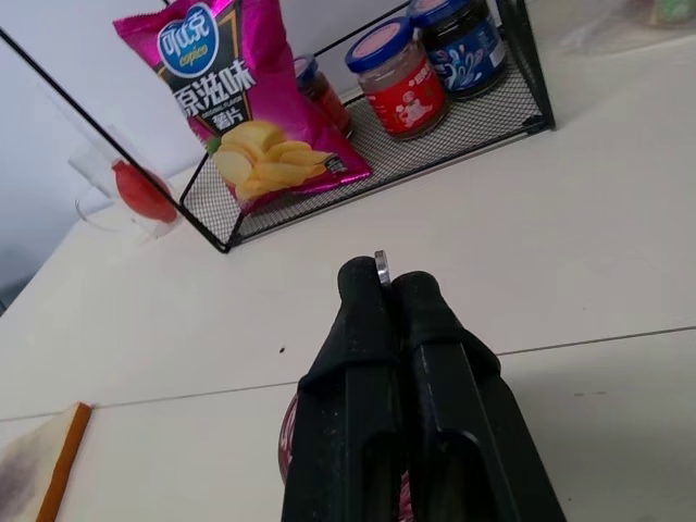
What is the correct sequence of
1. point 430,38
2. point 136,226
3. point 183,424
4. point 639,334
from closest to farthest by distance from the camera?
1. point 639,334
2. point 183,424
3. point 430,38
4. point 136,226

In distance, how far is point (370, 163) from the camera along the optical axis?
1.244 feet

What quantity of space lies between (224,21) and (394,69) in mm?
128

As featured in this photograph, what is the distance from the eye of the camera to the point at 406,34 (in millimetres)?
321

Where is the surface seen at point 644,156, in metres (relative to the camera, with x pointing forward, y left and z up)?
(0.240, -0.171, 0.059)

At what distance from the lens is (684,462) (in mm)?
145

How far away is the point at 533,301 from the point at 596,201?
0.240ft

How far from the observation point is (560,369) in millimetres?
186

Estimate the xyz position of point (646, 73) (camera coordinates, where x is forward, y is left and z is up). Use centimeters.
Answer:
(28.3, -20.4, 12.5)

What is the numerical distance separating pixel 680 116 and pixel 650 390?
6.89 inches

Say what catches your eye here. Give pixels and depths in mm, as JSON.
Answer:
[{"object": "pink chip bag", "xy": [245, 108], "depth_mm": 323}]

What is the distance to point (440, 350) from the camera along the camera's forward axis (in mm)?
67

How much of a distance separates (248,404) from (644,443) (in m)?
0.204

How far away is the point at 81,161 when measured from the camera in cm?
46.8

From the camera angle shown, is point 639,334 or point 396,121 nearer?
point 639,334

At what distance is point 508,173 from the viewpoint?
0.940 ft

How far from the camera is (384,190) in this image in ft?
1.132

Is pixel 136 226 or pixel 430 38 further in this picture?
pixel 136 226
